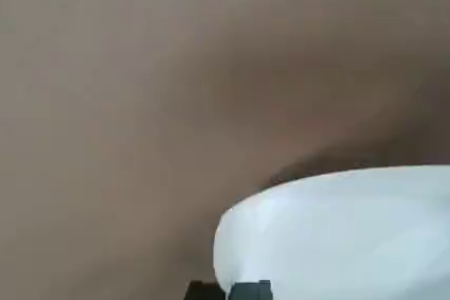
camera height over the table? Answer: 16.0 cm
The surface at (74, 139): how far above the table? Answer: 0.0 cm
